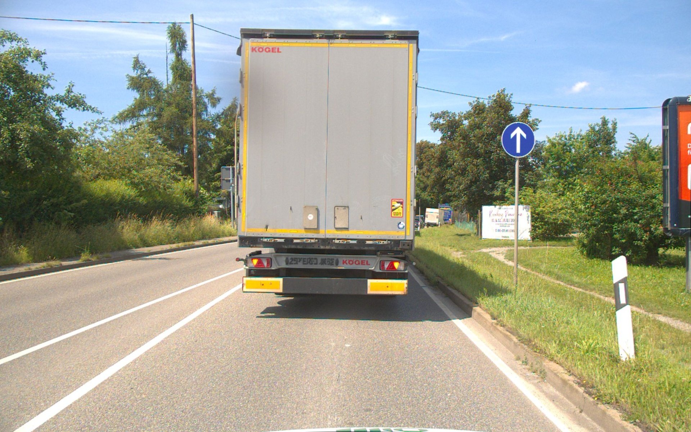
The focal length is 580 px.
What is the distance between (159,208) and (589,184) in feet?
60.9

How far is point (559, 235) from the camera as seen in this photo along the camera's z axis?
30846 millimetres

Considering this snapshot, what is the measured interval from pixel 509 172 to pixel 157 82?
2428 centimetres

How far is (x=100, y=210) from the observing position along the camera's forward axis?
21000mm

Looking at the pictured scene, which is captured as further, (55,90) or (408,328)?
(55,90)

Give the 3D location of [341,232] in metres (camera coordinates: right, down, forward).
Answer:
(-0.14, 0.26, 8.23)

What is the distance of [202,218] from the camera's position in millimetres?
33025

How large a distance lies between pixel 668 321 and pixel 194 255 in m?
15.2

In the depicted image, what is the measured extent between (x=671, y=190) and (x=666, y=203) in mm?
289

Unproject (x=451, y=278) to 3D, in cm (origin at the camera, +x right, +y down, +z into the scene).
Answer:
(205, 128, 1190)

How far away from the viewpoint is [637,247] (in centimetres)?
1841

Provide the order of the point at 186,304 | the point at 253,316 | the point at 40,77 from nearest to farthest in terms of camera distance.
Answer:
the point at 253,316 → the point at 186,304 → the point at 40,77

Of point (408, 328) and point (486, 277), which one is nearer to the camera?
point (408, 328)

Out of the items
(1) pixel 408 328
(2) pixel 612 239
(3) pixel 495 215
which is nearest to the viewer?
(1) pixel 408 328

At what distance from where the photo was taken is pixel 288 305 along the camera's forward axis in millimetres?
9511

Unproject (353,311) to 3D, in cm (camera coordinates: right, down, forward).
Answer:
(4, 147, 903)

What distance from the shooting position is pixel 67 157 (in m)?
18.2

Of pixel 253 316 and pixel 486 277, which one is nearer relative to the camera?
pixel 253 316

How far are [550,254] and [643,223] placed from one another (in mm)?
4923

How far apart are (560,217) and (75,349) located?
2674cm

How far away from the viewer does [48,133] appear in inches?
654

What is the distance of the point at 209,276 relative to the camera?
13832mm

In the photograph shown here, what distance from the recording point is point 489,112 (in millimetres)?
36208
